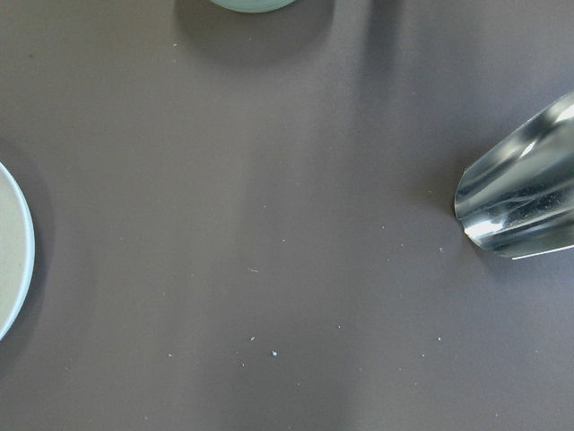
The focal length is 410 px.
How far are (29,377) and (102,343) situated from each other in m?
0.067

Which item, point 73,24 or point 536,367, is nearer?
point 536,367

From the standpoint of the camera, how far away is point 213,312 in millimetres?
316

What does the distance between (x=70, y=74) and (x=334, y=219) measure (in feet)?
0.850

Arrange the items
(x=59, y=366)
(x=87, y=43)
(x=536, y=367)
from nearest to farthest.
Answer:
1. (x=536, y=367)
2. (x=59, y=366)
3. (x=87, y=43)

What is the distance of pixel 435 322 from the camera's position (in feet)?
0.973

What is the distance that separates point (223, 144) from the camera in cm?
33.3

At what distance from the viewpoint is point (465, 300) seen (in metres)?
0.296

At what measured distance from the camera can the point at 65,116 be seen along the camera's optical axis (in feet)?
1.157

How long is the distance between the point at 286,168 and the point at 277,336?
0.128m

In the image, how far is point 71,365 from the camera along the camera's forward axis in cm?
32.4

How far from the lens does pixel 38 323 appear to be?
1.090 feet

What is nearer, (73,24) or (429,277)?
(429,277)

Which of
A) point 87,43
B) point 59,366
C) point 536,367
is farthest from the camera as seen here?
point 87,43

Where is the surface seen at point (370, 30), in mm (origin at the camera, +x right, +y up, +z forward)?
(66, 146, 330)

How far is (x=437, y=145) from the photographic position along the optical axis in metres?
0.313

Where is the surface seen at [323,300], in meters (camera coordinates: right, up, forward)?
(0.026, -0.064, 0.308)

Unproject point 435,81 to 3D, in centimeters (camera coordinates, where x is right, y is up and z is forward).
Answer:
(11.3, 10.2, 31.9)

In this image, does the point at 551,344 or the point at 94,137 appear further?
the point at 94,137

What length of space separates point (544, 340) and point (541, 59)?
206mm

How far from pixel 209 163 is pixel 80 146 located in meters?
0.114

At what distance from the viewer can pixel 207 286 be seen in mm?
319

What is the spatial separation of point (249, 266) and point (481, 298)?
0.556 feet
